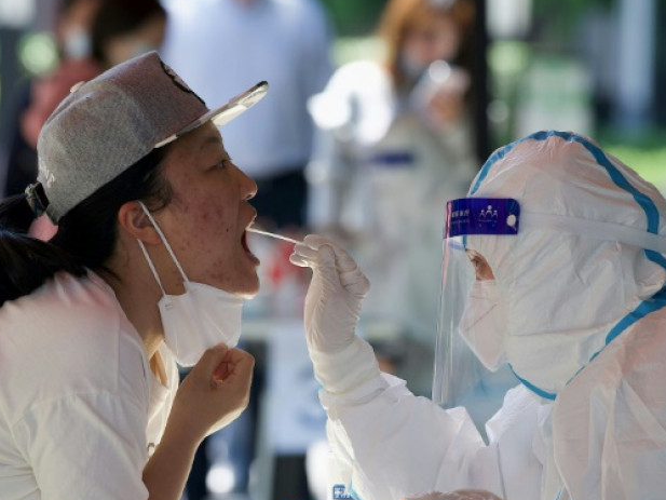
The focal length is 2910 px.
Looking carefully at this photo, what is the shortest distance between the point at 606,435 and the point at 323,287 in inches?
35.3

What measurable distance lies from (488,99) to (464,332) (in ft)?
20.5

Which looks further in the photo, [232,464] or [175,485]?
[232,464]

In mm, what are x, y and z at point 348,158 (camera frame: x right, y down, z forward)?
(56, -341, 10837)

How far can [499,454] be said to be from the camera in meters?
4.89

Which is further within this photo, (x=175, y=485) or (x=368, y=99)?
(x=368, y=99)

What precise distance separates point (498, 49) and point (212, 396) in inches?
304

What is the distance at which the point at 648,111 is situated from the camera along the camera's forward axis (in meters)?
28.8

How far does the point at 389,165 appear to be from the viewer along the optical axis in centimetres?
1077

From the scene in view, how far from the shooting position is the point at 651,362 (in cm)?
396

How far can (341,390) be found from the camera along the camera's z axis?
4.82m

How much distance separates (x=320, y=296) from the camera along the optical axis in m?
4.71

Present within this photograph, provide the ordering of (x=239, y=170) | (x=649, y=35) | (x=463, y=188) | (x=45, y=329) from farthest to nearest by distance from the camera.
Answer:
(x=649, y=35) → (x=463, y=188) → (x=239, y=170) → (x=45, y=329)

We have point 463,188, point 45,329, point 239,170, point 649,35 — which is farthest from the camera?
point 649,35

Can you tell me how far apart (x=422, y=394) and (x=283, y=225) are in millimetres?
5923

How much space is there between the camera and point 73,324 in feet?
13.4

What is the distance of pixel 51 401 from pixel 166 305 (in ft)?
2.20

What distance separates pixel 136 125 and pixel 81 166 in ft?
0.34

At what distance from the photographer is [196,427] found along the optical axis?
4.39m

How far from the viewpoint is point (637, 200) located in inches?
164

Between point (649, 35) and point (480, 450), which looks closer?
point (480, 450)

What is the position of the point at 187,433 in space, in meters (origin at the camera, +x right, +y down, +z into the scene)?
(-0.22, 0.28, 4.37)

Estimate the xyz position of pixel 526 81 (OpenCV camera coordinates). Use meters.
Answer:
(0.80, -0.69, 12.01)
